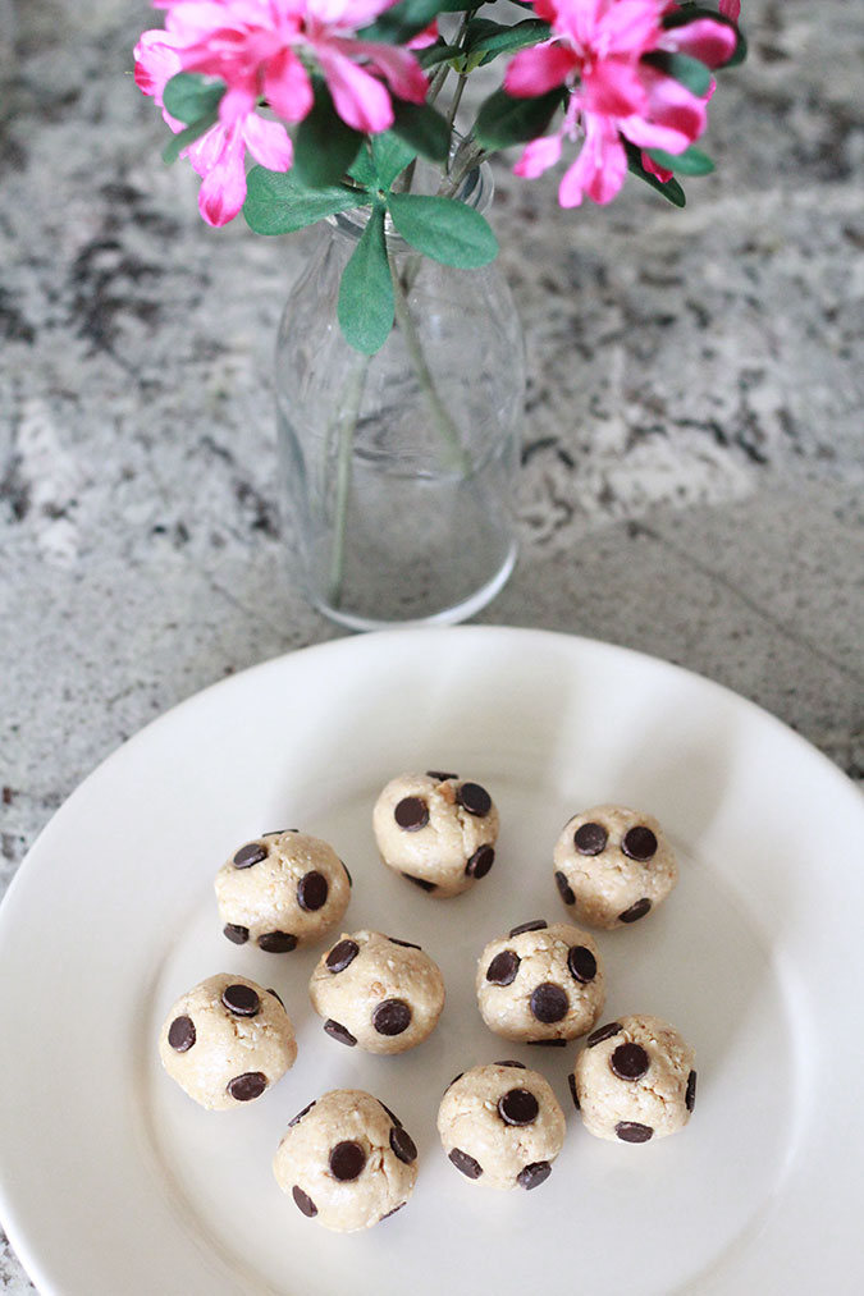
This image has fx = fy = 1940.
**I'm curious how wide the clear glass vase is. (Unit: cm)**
6.8 cm

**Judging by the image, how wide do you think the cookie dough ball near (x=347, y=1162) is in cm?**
3.2 cm

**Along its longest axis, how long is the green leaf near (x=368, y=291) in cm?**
3.6 cm

